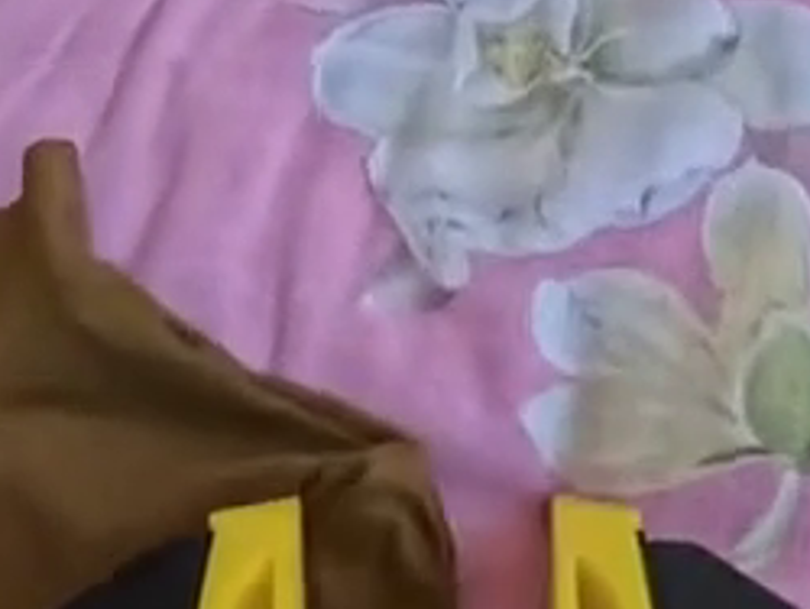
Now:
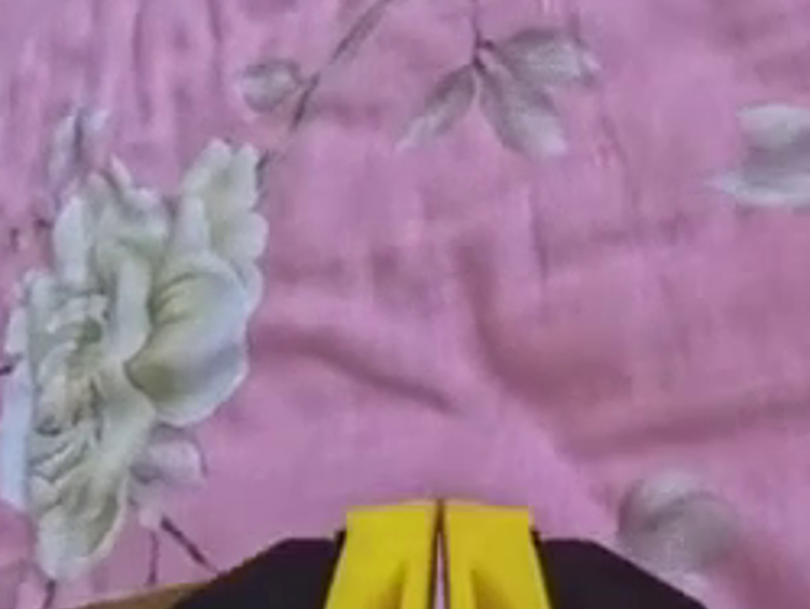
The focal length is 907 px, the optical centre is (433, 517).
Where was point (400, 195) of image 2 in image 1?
out of view
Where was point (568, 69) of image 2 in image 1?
out of view
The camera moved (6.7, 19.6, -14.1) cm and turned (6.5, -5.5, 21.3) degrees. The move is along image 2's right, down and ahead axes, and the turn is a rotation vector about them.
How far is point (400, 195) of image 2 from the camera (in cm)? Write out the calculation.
In image 1: out of view, so can't triangulate
Depth by eye ≈ 24.8 cm
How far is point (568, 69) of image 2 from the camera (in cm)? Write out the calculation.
In image 1: out of view, so can't triangulate
Depth by eye ≈ 22.9 cm
